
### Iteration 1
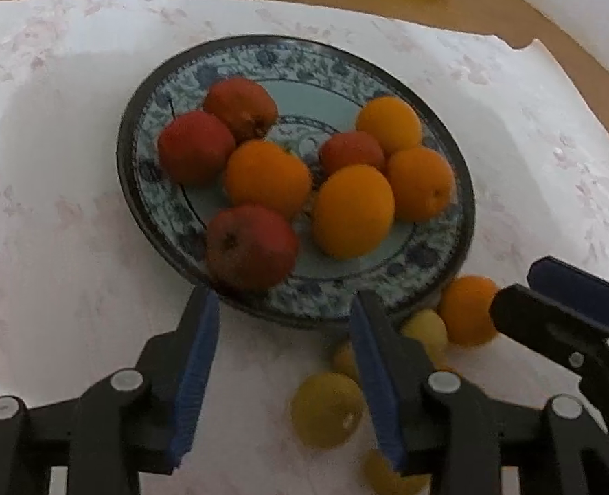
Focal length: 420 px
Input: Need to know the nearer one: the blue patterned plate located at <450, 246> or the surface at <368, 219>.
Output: surface at <368, 219>

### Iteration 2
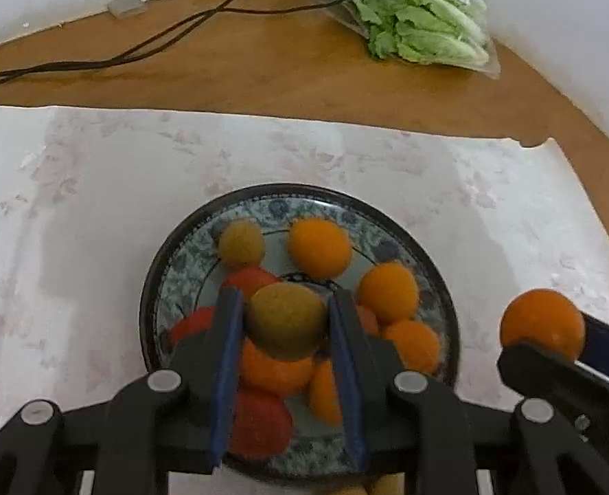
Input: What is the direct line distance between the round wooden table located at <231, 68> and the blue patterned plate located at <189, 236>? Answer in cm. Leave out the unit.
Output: 19.7
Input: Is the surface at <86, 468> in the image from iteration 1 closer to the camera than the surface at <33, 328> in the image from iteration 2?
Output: yes
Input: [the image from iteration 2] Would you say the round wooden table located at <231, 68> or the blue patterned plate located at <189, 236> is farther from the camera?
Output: round wooden table
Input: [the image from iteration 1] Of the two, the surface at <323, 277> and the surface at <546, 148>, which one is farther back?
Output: surface at <546, 148>
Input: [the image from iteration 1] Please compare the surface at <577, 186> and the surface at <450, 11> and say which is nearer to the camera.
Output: surface at <577, 186>
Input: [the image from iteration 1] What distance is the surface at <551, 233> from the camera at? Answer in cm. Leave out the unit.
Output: 24.0
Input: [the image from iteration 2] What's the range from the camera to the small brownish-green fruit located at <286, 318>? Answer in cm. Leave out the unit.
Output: 11.7
